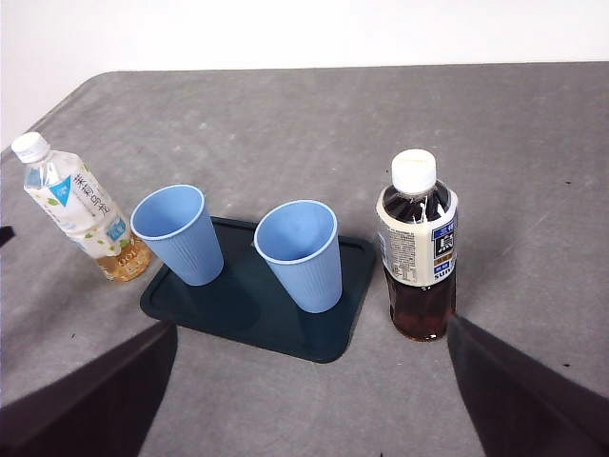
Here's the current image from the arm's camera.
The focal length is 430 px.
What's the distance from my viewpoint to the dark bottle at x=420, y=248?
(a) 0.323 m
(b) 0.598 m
a
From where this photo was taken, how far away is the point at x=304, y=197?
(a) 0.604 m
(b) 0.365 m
a
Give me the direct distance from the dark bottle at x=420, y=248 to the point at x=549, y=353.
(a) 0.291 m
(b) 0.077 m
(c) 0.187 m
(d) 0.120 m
c
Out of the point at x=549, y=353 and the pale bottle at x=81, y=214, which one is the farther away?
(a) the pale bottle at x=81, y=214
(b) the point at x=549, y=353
a
